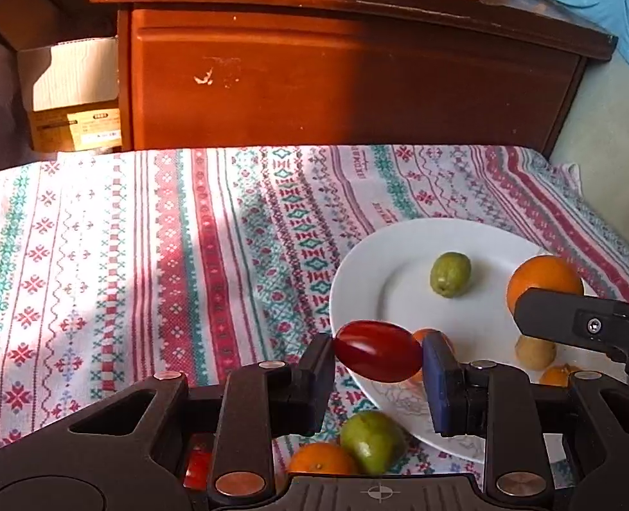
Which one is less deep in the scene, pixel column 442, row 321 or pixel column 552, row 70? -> Pixel column 442, row 321.
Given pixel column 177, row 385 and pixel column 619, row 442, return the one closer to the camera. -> Pixel column 619, row 442.
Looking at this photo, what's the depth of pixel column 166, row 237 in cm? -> 32.8 centimeters.
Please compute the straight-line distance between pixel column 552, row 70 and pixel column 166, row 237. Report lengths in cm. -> 39.6 centimeters.
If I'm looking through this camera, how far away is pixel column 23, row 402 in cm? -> 21.9 centimeters.
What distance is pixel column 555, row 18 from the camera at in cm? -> 36.3 centimeters.
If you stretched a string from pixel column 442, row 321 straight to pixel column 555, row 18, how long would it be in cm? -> 30.1 centimeters.
